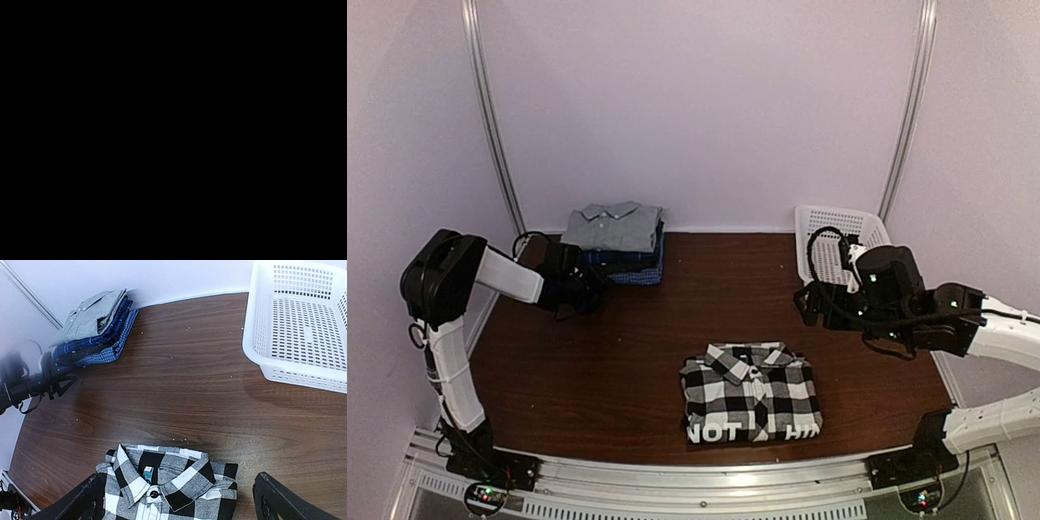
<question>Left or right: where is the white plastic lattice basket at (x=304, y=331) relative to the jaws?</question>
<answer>Right.</answer>
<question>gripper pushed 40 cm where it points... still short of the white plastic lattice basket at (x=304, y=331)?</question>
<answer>No.</answer>
